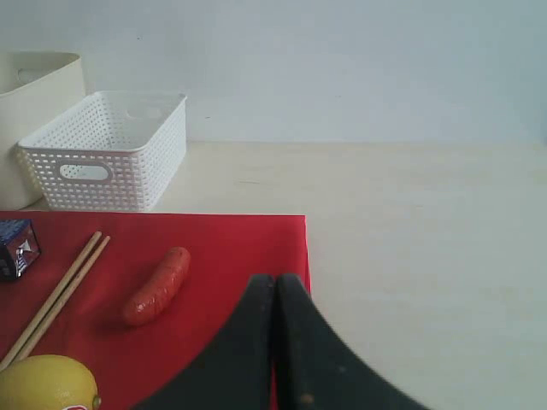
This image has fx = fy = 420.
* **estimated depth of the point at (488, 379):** 31.8cm
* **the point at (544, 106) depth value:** 65.6cm
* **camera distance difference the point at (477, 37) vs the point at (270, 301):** 50.9cm
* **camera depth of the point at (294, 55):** 63.0cm
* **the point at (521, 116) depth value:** 66.6cm
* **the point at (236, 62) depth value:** 63.9cm
